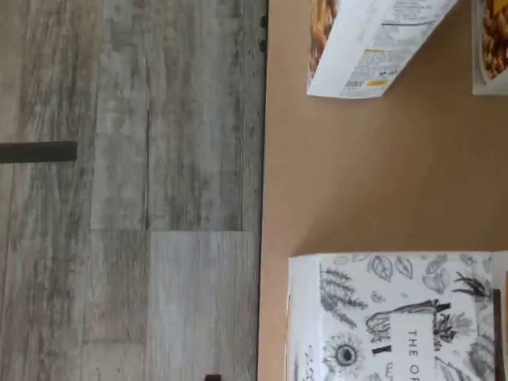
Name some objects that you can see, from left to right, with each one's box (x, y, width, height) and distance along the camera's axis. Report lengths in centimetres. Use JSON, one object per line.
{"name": "white food box", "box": [285, 252, 223, 129], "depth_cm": 16.9}
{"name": "white food box", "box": [307, 0, 150, 98], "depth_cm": 28.2}

